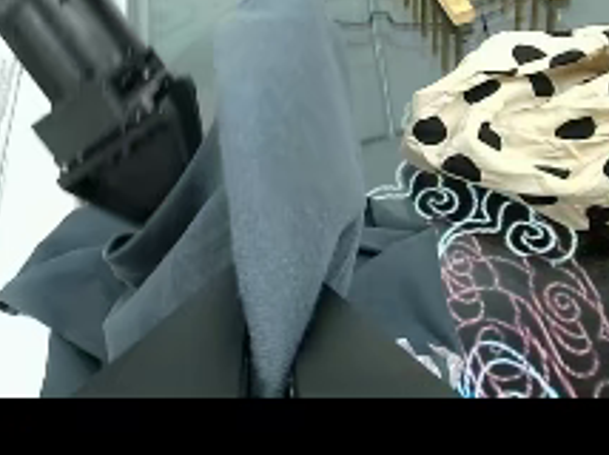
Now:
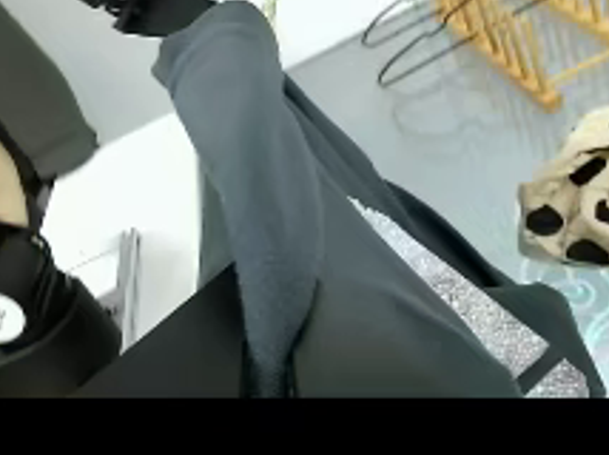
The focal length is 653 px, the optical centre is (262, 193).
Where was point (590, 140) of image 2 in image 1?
[490, 62]
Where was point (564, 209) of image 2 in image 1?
[451, 123]
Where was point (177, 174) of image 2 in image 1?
hidden
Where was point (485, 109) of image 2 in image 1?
[398, 6]
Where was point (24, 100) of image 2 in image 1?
out of view
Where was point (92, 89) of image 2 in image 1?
out of view
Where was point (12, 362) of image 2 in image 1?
out of view
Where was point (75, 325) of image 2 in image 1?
out of view
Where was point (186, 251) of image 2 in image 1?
hidden
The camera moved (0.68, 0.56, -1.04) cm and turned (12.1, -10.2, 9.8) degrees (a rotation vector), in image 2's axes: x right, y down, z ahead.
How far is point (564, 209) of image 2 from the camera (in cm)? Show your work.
Match in image 1: (451, 123)
Lens distortion: small
Corrected for the turn = (451, 123) rotated by (-12.1, 10.2, -9.8) degrees = (580, 217)
Disparity in x = 580 - 564 = 16 px
Pixels from centre = 580 - 262 = 318 px
Depth = (focal length · move right - pixels from centre · move ahead) / disparity = (653 · 0.68 - 318 · (-1.04)) / 16 = (444.04 - (-330.72)) / 16 = 774.76 / 16 = 48.4 cm
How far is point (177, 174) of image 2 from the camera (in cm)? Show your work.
Match in image 1: hidden, so can't triangulate
Depth by eye ≈ 95.3 cm
